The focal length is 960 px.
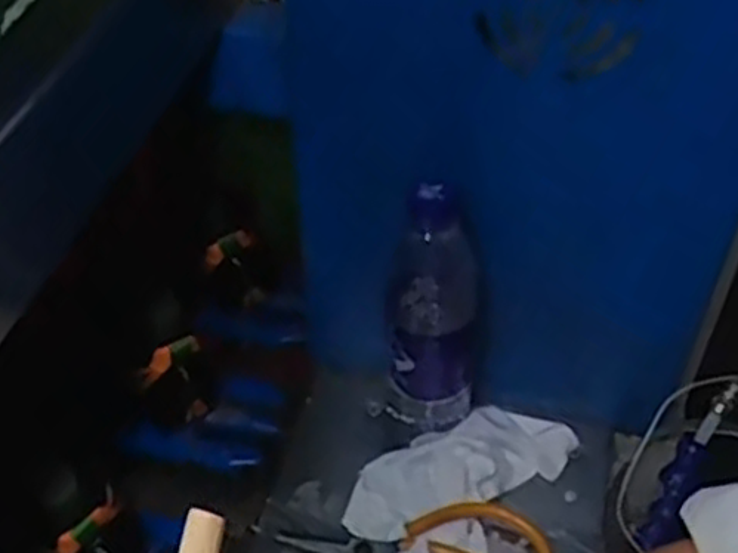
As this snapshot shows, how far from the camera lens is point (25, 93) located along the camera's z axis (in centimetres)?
39.0

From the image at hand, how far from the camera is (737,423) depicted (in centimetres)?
69.5

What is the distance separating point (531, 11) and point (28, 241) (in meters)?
0.40

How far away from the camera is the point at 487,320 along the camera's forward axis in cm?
75.1

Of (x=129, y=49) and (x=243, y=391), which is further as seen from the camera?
(x=243, y=391)

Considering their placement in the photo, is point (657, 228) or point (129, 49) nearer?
point (129, 49)

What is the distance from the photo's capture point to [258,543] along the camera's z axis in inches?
26.47

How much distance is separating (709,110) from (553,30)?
0.401ft

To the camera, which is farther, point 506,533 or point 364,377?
point 364,377

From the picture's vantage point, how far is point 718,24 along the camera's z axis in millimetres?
550

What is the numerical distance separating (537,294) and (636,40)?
26.3 centimetres

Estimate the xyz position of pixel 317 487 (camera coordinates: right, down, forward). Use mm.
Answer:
(-39, 158, 720)

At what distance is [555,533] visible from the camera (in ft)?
2.27

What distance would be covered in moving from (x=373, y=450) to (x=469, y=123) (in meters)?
0.26

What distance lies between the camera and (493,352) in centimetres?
76.7

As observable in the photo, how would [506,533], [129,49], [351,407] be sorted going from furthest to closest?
[351,407] > [506,533] > [129,49]

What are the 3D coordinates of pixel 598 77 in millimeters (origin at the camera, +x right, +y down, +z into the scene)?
(142, -123, 601)

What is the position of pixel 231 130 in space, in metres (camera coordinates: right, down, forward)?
(-0.100, -0.106, 0.697)

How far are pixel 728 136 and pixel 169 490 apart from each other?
50.7 cm

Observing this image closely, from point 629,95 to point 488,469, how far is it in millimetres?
283

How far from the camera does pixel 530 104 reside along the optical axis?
0.61 metres

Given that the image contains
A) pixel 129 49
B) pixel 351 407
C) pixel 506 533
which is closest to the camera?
pixel 129 49

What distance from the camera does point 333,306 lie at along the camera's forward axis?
749 millimetres
